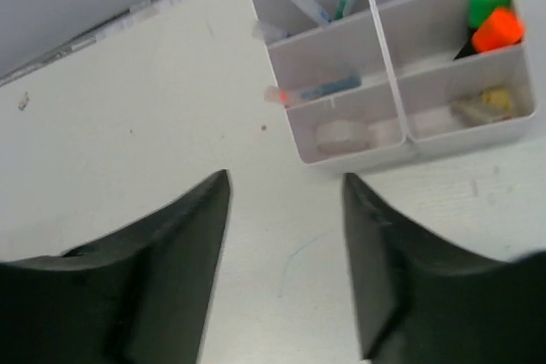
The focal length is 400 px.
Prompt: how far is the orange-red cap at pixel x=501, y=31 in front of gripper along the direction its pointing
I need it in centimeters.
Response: 14.9 cm

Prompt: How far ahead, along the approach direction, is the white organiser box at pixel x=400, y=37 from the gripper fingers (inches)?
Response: 8.0 in

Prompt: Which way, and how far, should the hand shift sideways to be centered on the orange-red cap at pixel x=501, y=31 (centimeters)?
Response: right 14.4 cm

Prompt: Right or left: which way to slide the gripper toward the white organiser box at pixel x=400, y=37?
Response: right

